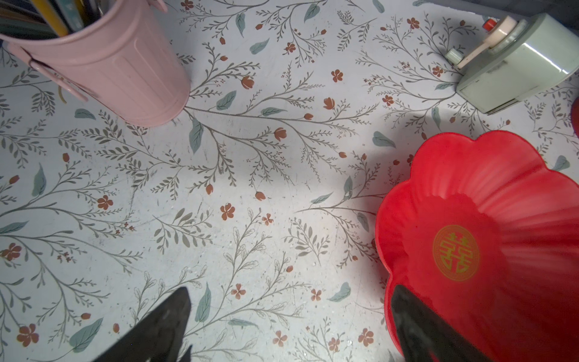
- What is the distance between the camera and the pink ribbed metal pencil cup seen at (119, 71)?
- 0.158m
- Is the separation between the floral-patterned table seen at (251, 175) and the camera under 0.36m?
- yes
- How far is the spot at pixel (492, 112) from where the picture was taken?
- 0.269m
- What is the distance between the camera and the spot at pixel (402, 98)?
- 0.272m
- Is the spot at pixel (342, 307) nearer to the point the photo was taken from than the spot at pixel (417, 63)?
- yes
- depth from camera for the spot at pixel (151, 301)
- 0.206m
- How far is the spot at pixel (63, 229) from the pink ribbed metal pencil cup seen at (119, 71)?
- 0.169m
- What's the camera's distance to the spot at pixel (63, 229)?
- 0.208m
